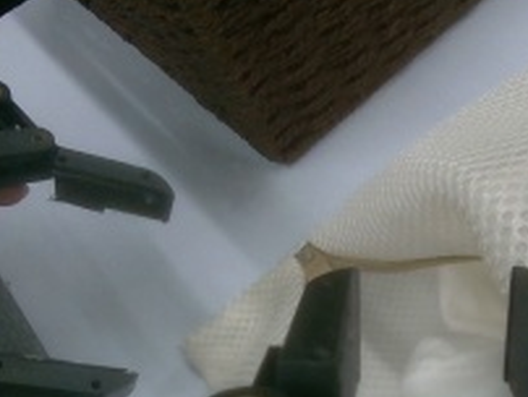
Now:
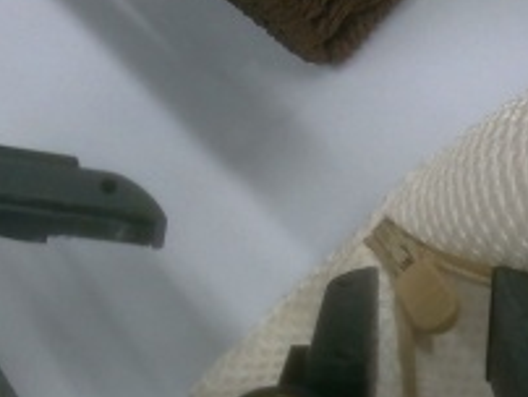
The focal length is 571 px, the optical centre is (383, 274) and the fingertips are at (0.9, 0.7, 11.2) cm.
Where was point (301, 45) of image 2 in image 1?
[267, 150]
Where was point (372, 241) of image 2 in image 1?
[300, 256]
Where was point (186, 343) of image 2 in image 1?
[172, 314]
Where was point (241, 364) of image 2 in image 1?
[216, 326]
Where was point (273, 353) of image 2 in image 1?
[236, 321]
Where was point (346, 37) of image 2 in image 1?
[295, 148]
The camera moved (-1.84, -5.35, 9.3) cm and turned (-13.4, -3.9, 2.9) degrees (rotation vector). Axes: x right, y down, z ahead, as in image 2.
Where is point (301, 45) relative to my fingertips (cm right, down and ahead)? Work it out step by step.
Same point in image 1: (267, 150)
Lens distortion: small
With the camera's turn undone = (267, 150) rotated by (13.4, 3.9, -2.9) degrees = (289, 8)
Shift in y = 8 − 45 = -37 px
Pixels from centre = 8 − 274 = -266 px
Depth = (focal length × move down − pixels from centre × move ahead) ÷ shift = (571 × (-5.35) − (-266) × 9.3) ÷ (-37) = (-3054.85 − (-2473.8)) ÷ (-37) = -581.05 ÷ (-37) = 15.7 cm
Right of the camera = (x − centre x) × depth ÷ focal length = (301 − 383) × 15.7 ÷ 571 = -2.3 cm
Down from the camera = (y − centre y) × depth ÷ focal length = (45 − 274) × 15.7 ÷ 571 = -6.3 cm
Offset = (right, down, depth) − fingertips = (-2.3, -6.3, 15.7) − (0.9, 0.7, 11.2) = (-3.2, -7.0, 4.5) cm
Between the fingers? no
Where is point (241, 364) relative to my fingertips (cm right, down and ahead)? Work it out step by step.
Same point in image 1: (216, 326)
Lens distortion: small
With the camera's turn undone = (216, 326) rotated by (13.4, 3.9, -2.9) degrees = (256, 199)
Shift in y = 199 − 364 = -165 px
Pixels from centre = 199 − 274 = -75 px
Depth = (focal length × move down − pixels from centre × move ahead) ÷ shift = (571 × (-5.35) − (-75) × 9.3) ÷ (-165) = (-3054.85 − (-697.5)) ÷ (-165) = -2357.35 ÷ (-165) = 14.3 cm
Right of the camera = (x − centre x) × depth ÷ focal length = (241 − 383) × 14.3 ÷ 571 = -3.6 cm
Down from the camera = (y − centre y) × depth ÷ focal length = (364 − 274) × 14.3 ÷ 571 = 2.3 cm
Offset = (right, down, depth) − fingertips = (-3.6, 2.3, 14.3) − (0.9, 0.7, 11.2) = (-4.5, 1.6, 3.1) cm
Between the fingers? no
